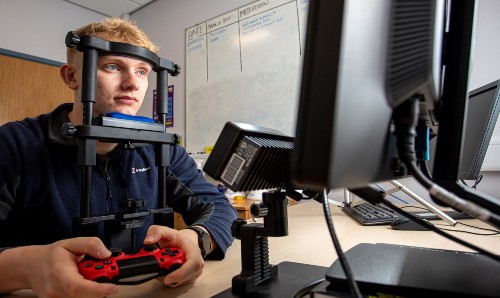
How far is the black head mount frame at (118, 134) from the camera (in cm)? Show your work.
Endpoints: (115, 41), (108, 246)
Real size ≈ 36.3 cm
Size in the image = √((115 − 108)² + (246 − 41)²) = 205 px
Focal length ≈ 330 px
Distance from the camera = focal length × real size ÷ size in the image = 330 × 36.3 ÷ 205 = 58.4 cm
